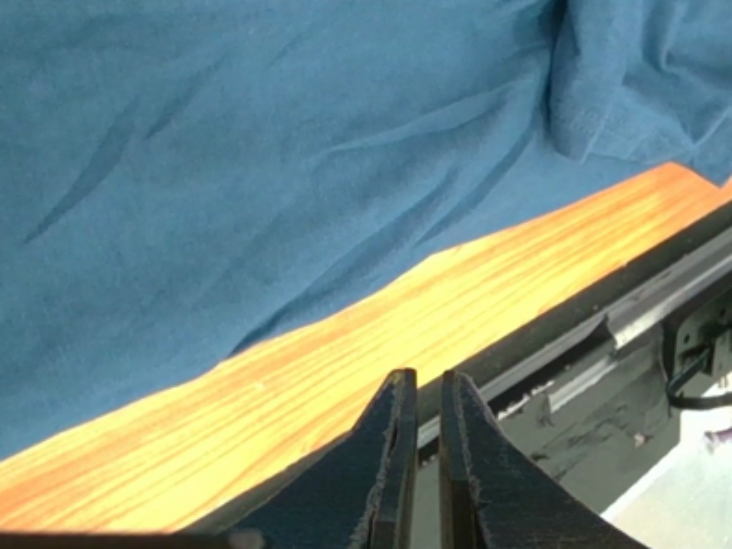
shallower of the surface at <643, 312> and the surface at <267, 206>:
The surface at <267, 206>.
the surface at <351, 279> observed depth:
10.6 in.
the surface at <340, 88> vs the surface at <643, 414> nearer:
The surface at <340, 88>.
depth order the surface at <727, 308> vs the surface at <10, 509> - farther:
The surface at <727, 308>.
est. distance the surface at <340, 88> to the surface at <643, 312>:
9.7 in.
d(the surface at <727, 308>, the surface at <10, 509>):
15.8 in.
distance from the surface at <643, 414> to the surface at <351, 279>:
10.4 in.
